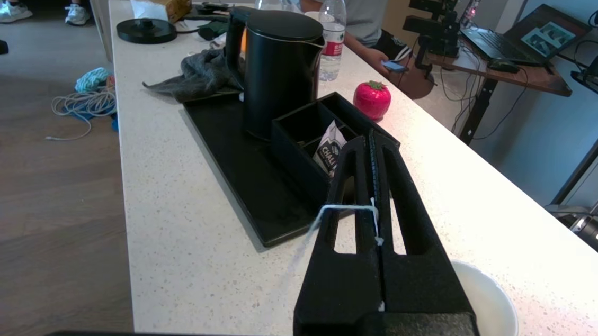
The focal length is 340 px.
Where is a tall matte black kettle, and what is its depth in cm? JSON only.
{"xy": [280, 73], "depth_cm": 52.4}
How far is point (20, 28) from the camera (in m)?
2.745
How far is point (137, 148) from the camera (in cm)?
52.6
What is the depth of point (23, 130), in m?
1.795
